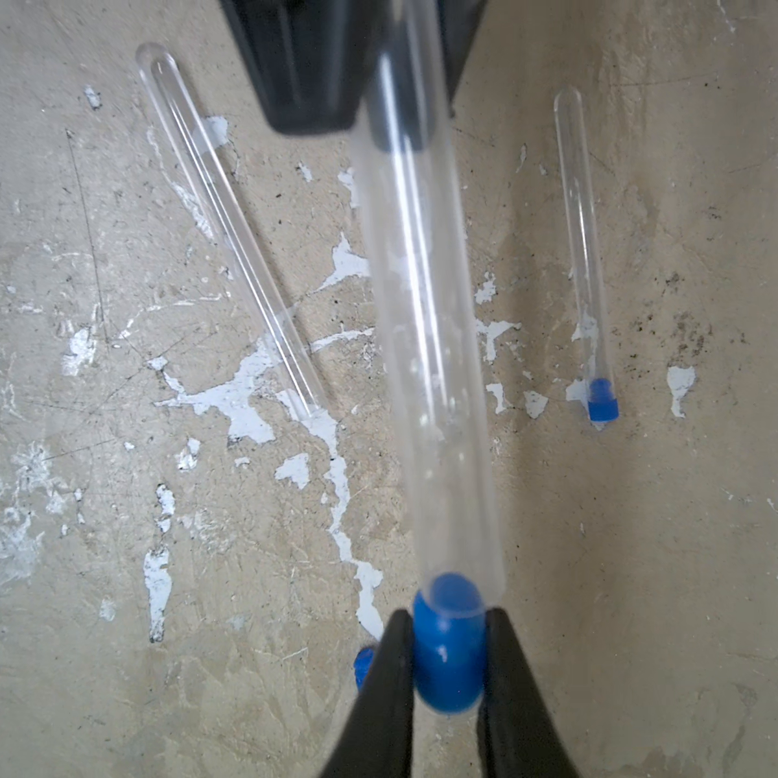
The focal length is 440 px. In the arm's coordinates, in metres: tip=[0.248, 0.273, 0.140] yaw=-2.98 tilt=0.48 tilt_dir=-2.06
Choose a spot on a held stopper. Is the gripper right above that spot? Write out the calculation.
Held stopper: pixel (447, 666)
Going straight down, the gripper lands at: (445, 636)
Gap right in the picture ≈ -0.005 m
Gap up in the picture ≈ 0.005 m (as if seen from straight overhead; perspective puts the point's pixel below the landing spot)
Picture right, in the arm's axes = (cos(yaw), sin(yaw)) = (cos(-2.98), sin(-2.98)) = (-0.987, -0.161)
Picture up, in the arm's axes = (-sin(yaw), cos(yaw)) = (0.161, -0.987)
Move = gap right × picture right + gap up × picture up = -0.005 × (-0.987, -0.161) + 0.005 × (0.161, -0.987) = (0.006, -0.004) m
New position = tip + move = (0.248, 0.273) + (0.006, -0.004) = (0.254, 0.269) m
Distance to move = √(0.006² + (-0.004)²) = 0.007 m
Lined up (within 0.02 m)? 0.007 < 0.02, so yes
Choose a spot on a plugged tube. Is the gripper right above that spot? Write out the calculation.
Plugged tube: pixel (581, 235)
Going straight down, the gripper lands at: (445, 636)
Gap right in the picture ≈ 0.115 m
Gap up in the picture ≈ 0.116 m
Picture right, in the arm's axes = (cos(yaw), sin(yaw)) = (cos(-2.98), sin(-2.98)) = (-0.987, -0.161)
Picture up, in the arm's axes = (-sin(yaw), cos(yaw)) = (0.161, -0.987)
Move = gap right × picture right + gap up × picture up = 0.115 × (-0.987, -0.161) + 0.116 × (0.161, -0.987) = (-0.095, -0.133) m
New position = tip + move = (0.248, 0.273) + (-0.095, -0.133) = (0.153, 0.140) m
Distance to move = √((-0.095)² + (-0.133)²) = 0.163 m
Lined up (within 0.02 m)? 0.163 ≥ 0.02, so no
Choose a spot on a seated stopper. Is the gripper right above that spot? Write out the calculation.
Seated stopper: pixel (603, 401)
Going straight down, the gripper lands at: (445, 636)
Gap right in the picture ≈ 0.126 m
Gap up in the picture ≈ 0.032 m
Picture right, in the arm's axes = (cos(yaw), sin(yaw)) = (cos(-2.98), sin(-2.98)) = (-0.987, -0.161)
Picture up, in the arm's axes = (-sin(yaw), cos(yaw)) = (0.161, -0.987)
Move = gap right × picture right + gap up × picture up = 0.126 × (-0.987, -0.161) + 0.032 × (0.161, -0.987) = (-0.119, -0.052) m
New position = tip + move = (0.248, 0.273) + (-0.119, -0.052) = (0.129, 0.221) m
Distance to move = √((-0.119)² + (-0.052)²) = 0.130 m
Lined up (within 0.02 m)? 0.130 ≥ 0.02, so no
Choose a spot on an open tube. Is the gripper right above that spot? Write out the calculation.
Open tube: pixel (227, 223)
Going straight down, the gripper lands at: (445, 636)
Gap right in the picture ≈ -0.059 m
Gap up in the picture ≈ 0.108 m
Picture right, in the arm's axes = (cos(yaw), sin(yaw)) = (cos(-2.98), sin(-2.98)) = (-0.987, -0.161)
Picture up, in the arm's axes = (-sin(yaw), cos(yaw)) = (0.161, -0.987)
Move = gap right × picture right + gap up × picture up = -0.059 × (-0.987, -0.161) + 0.108 × (0.161, -0.987) = (0.076, -0.097) m
New position = tip + move = (0.248, 0.273) + (0.076, -0.097) = (0.324, 0.176) m
Distance to move = √(0.076² + (-0.097)²) = 0.123 m
Lined up (within 0.02 m)? 0.123 ≥ 0.02, so no
